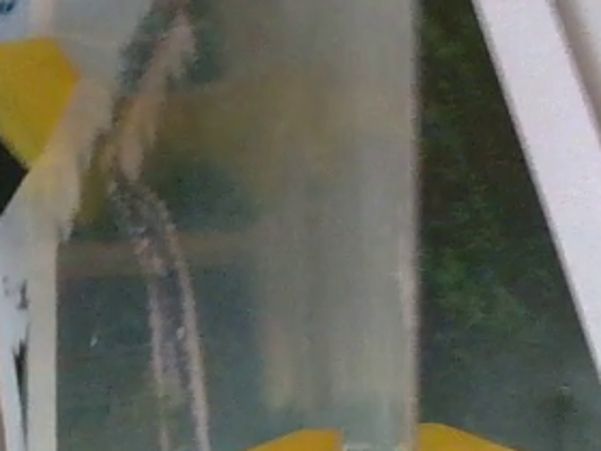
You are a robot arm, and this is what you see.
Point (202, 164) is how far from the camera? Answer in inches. 9.6in.
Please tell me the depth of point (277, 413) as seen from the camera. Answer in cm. Roughly 22.1cm.
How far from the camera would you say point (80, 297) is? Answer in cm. It's 31.0cm away.
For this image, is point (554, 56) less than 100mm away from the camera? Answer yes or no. no
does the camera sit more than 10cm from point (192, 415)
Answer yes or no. yes
